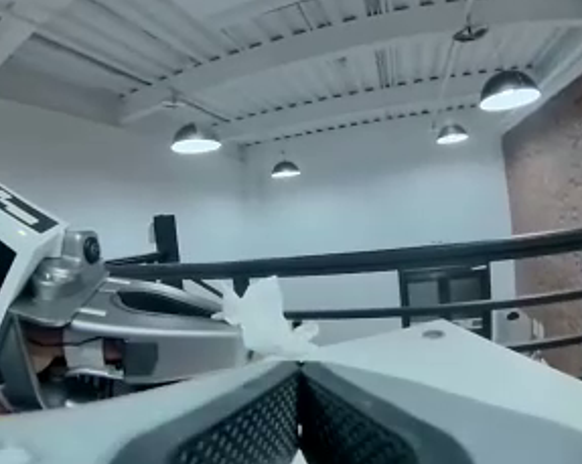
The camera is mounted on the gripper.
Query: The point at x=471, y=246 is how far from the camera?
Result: Around 1.0 m.
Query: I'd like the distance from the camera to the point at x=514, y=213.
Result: Its depth is about 5.0 m.
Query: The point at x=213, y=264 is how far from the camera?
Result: The depth is 1.3 m.
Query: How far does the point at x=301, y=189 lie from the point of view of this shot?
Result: It's about 6.1 m away.
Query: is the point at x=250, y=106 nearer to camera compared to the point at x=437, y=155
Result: Yes.
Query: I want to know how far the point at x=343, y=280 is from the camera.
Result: It's 5.9 m away.
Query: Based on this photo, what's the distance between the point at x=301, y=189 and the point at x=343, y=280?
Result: My estimate is 2.0 m.
